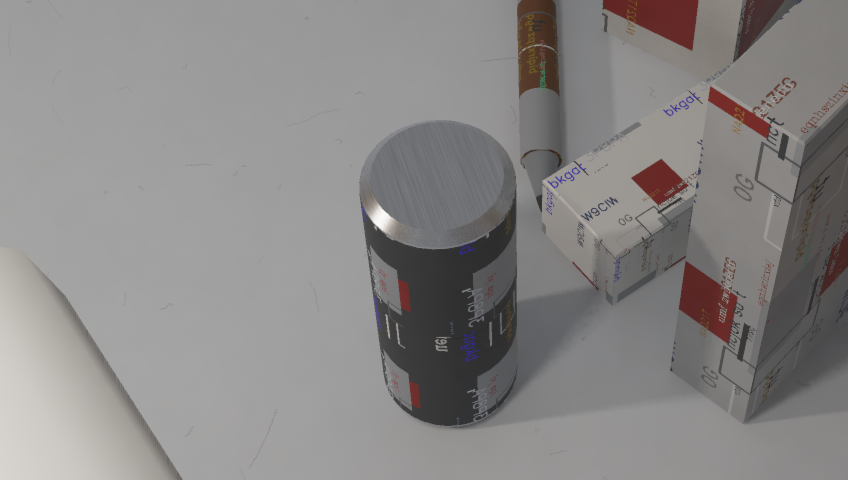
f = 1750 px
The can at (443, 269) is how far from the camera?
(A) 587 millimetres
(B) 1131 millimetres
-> A
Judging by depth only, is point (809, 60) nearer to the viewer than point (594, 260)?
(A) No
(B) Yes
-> B
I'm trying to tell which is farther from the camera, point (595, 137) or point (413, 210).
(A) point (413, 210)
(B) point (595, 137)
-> B
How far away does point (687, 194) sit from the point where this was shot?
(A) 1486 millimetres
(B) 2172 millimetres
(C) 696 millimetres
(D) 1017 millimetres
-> C
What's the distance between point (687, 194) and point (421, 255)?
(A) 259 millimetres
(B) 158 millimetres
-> B
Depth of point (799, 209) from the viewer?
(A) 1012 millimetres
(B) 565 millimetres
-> B
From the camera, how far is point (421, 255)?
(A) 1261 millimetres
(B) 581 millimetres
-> B
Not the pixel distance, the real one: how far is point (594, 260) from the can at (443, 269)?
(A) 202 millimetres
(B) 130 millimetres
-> B
